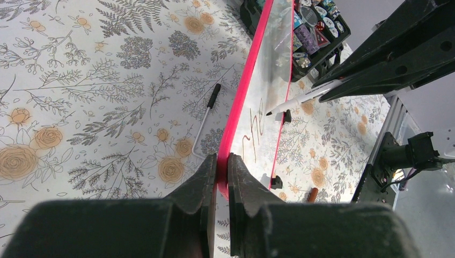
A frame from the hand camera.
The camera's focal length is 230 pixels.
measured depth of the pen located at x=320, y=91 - 23.8 centimeters
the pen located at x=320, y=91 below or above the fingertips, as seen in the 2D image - above
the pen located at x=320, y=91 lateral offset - 9.7 centimeters to the right
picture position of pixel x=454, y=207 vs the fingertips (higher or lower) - lower
